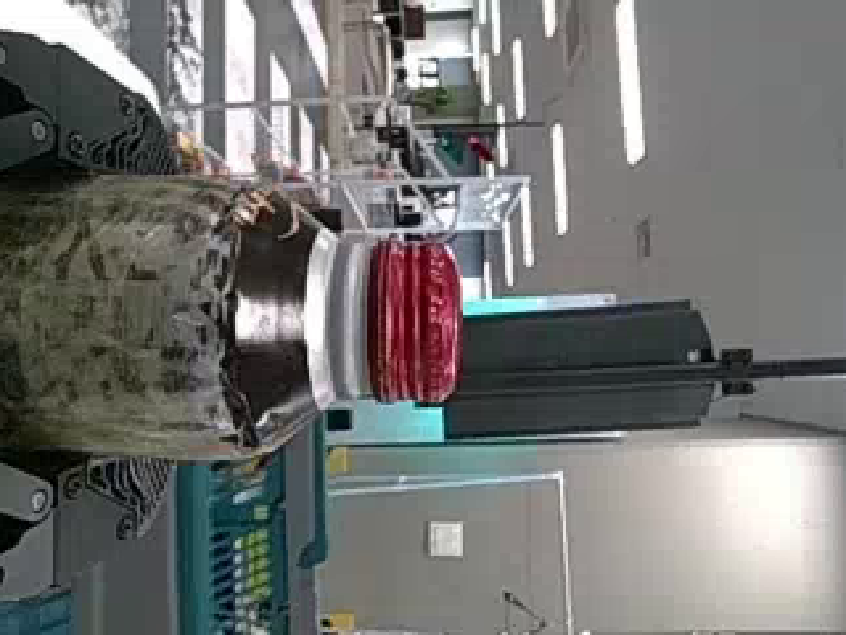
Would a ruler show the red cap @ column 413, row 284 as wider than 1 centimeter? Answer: Yes
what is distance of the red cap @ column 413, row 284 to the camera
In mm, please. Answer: 136 millimeters
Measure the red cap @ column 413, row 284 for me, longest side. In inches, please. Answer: 1.5 inches
